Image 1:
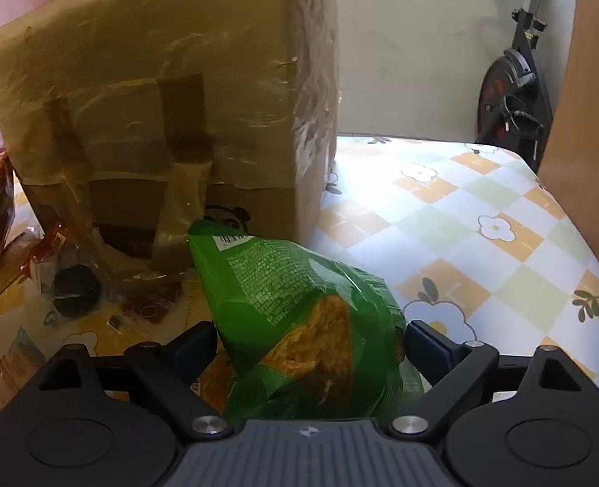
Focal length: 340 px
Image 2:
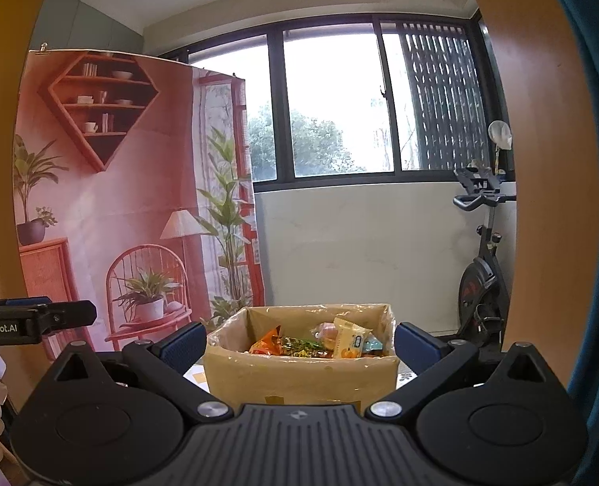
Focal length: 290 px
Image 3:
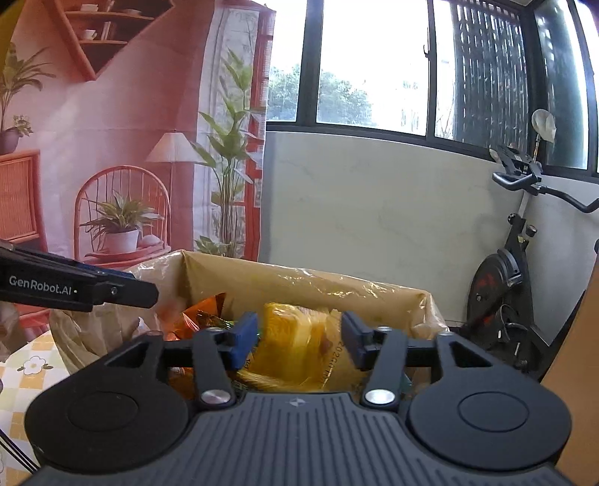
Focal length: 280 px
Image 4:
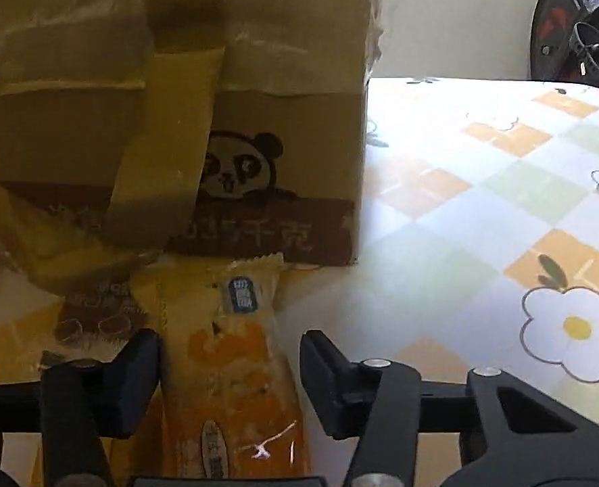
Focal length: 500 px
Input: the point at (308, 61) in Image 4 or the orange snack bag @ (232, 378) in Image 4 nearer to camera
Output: Looks like the orange snack bag @ (232, 378) in Image 4.
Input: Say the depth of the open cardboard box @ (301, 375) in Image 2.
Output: Looks like 36.9cm.
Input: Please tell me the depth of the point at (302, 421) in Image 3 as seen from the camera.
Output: I'd say 4.9cm.
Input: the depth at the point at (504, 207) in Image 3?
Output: Estimated at 124.1cm.
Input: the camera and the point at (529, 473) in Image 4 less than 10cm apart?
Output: yes
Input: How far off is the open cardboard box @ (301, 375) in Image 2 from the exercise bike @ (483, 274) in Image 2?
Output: Close to 128.2cm.
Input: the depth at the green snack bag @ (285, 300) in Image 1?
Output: Maybe 11.9cm.
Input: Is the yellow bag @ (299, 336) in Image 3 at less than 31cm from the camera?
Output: yes
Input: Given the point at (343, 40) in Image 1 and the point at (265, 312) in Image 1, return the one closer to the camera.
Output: The point at (265, 312) in Image 1 is closer to the camera.
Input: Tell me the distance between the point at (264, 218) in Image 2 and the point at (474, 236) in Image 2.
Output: Roughly 135.6cm in a straight line.
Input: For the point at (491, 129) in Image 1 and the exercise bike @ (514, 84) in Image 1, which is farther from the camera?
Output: the point at (491, 129) in Image 1
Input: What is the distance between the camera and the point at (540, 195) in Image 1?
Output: Its depth is about 34.1cm.
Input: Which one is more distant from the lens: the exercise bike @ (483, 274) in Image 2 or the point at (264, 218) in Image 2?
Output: The point at (264, 218) in Image 2, it's more distant.
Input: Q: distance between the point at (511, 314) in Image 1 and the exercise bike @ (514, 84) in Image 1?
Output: roughly 110.6cm
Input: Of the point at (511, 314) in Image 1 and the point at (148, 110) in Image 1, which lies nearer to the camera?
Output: The point at (148, 110) in Image 1 is closer to the camera.
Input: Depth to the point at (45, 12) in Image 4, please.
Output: It's about 16.4cm away.
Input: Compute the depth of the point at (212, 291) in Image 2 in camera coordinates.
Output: About 142.7cm.
